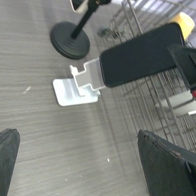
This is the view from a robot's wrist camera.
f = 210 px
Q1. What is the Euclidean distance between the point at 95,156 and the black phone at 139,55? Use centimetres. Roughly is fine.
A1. Approximately 23 centimetres.

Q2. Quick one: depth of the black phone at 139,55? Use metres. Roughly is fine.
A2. Approximately 0.36 metres.

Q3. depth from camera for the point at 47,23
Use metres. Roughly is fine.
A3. Approximately 0.53 metres.

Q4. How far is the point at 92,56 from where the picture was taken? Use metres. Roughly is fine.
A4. Approximately 0.57 metres.

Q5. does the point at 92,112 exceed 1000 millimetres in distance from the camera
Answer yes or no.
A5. No.

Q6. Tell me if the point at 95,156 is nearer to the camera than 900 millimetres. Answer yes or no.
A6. Yes.

